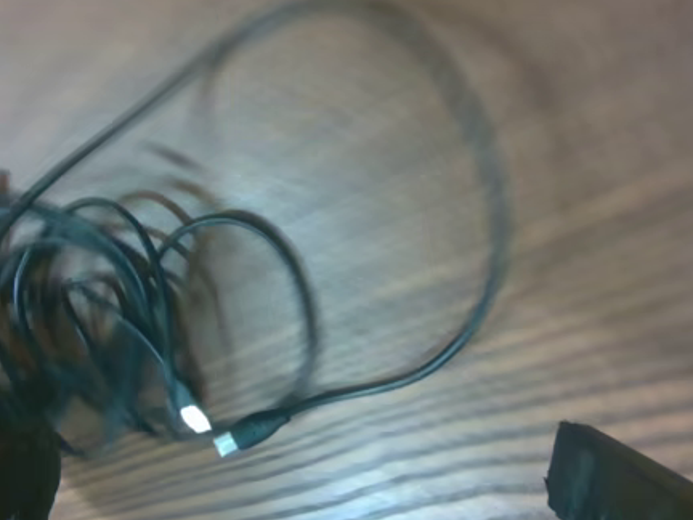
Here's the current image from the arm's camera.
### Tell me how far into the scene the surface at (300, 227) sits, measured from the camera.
Roughly 17.9 cm.

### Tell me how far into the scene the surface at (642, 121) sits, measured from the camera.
Roughly 13.3 cm.

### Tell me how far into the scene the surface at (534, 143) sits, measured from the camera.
Roughly 14.4 cm.

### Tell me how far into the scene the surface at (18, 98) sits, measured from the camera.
Roughly 23.2 cm.

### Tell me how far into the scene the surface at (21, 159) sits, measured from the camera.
Roughly 23.8 cm.

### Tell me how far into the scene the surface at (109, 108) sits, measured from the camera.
Roughly 20.8 cm.

